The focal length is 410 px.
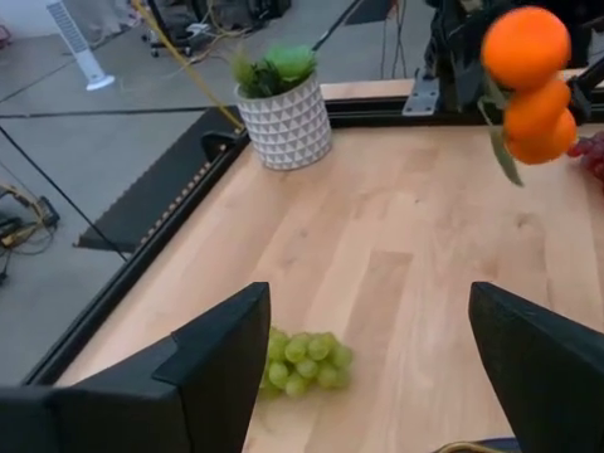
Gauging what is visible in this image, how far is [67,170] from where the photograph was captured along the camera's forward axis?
305.7 cm

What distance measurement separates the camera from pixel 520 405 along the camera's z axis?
0.259ft

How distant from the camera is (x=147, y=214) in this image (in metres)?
2.295

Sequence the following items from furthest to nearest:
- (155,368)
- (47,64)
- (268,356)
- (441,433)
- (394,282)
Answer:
(47,64), (394,282), (268,356), (441,433), (155,368)

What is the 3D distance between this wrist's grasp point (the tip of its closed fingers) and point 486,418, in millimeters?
282

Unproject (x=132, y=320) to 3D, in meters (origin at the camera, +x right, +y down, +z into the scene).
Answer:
(-0.205, 0.114, 0.510)

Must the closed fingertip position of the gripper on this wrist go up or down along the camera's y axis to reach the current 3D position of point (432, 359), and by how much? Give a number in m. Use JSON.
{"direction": "down", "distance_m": 0.103}

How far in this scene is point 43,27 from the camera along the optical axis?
5.402 m

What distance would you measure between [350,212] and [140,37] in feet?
19.034

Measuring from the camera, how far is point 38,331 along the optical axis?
1.871 m

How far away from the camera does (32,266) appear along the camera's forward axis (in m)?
2.264

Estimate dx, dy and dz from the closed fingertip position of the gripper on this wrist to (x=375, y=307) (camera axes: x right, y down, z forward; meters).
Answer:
(0.060, 0.066, 0.319)

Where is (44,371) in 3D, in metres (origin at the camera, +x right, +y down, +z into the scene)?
(-0.284, 0.161, 0.468)

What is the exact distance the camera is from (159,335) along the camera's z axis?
48.0 centimetres

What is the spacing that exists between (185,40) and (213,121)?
2.018 metres

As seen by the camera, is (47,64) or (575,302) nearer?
(575,302)

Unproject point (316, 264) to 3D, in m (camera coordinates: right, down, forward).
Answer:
(0.019, 0.047, 0.496)

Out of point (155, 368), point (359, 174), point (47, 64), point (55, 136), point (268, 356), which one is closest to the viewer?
point (155, 368)

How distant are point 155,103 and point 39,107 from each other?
1562 millimetres

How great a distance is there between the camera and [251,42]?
4.147 metres

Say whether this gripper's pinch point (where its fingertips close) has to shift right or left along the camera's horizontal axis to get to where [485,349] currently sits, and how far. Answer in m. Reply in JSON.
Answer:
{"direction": "right", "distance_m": 0.025}

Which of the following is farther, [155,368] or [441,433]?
[441,433]

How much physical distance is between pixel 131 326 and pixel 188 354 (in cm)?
48.2

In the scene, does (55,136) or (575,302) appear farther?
(55,136)

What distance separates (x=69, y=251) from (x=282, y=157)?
204.2 cm

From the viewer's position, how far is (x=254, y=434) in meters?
0.363

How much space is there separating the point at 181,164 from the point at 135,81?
6.969 ft
